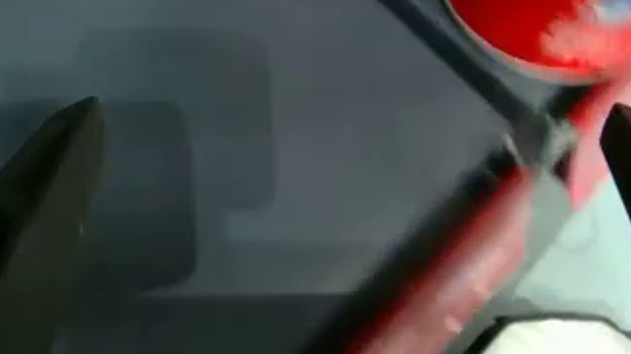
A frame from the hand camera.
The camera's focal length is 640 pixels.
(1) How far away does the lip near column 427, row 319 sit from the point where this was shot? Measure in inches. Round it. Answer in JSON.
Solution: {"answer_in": 6}
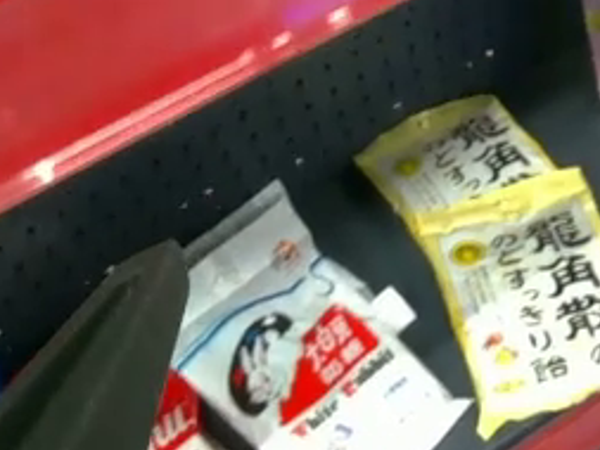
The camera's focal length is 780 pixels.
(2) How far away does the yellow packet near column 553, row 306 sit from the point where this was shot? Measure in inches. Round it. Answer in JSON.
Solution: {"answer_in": 20}
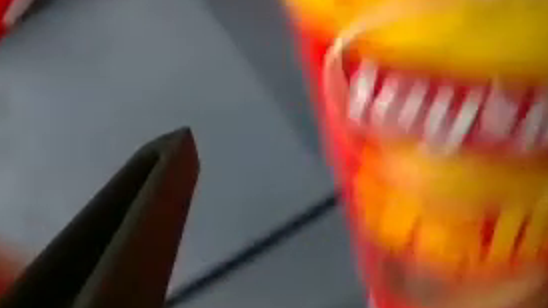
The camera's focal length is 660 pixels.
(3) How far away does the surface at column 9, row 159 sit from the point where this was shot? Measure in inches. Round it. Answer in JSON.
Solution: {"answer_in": 12}
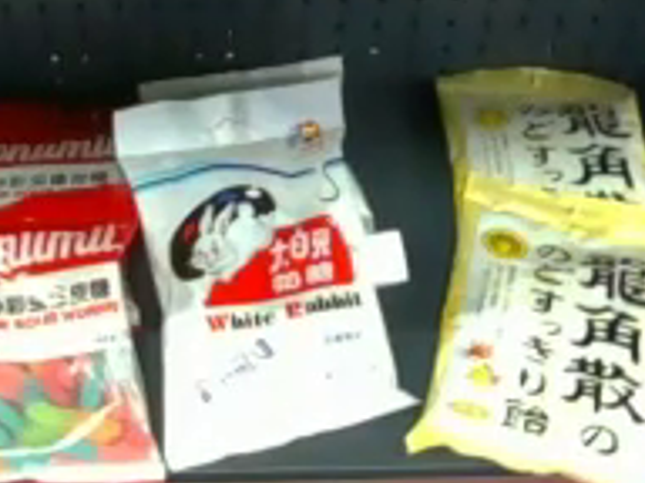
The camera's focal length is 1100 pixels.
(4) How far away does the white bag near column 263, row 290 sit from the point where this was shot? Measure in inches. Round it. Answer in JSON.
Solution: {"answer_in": 24}
